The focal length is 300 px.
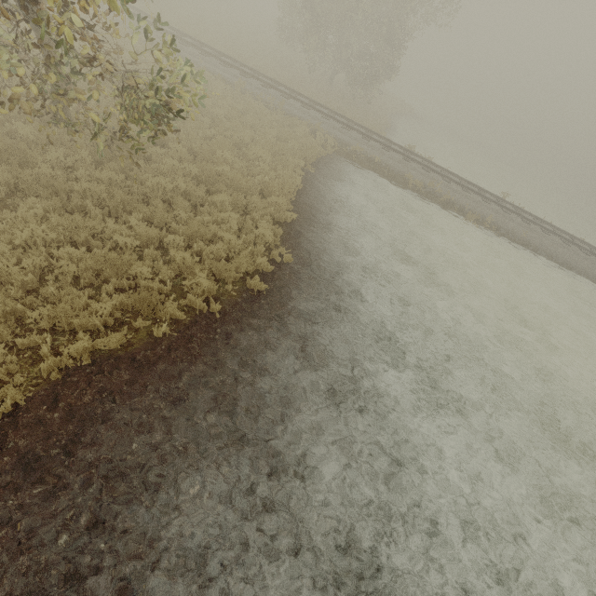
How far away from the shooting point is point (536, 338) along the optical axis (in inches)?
460

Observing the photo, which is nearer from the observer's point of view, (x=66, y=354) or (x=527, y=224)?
(x=66, y=354)

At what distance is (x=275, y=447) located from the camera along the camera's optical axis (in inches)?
207

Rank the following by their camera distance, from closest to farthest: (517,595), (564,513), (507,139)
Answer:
1. (517,595)
2. (564,513)
3. (507,139)

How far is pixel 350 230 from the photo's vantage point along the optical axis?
11570mm

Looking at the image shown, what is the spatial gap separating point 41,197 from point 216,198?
4.06 meters

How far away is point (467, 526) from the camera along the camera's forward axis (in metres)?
5.66

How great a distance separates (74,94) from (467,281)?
1368 centimetres

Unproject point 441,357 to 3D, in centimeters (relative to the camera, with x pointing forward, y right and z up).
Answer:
(864, 417, -171)

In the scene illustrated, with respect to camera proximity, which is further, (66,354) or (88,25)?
(88,25)

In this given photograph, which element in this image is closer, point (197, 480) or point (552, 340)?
point (197, 480)

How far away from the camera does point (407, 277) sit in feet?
35.7

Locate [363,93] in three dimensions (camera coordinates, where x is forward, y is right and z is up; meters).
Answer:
(24.30, 5.35, 16.67)

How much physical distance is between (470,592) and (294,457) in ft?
11.8

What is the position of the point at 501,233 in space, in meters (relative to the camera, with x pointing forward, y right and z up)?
(17.53, 11.97, 3.81)

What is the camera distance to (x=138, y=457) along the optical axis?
445 cm

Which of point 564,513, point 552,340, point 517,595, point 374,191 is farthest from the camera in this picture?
point 374,191

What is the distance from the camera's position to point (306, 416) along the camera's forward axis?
586 cm

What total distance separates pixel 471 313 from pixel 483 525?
23.1 feet

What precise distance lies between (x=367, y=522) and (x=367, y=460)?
98cm

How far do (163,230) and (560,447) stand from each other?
39.2 feet

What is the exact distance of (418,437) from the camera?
6.53m

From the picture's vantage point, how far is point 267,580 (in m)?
4.11
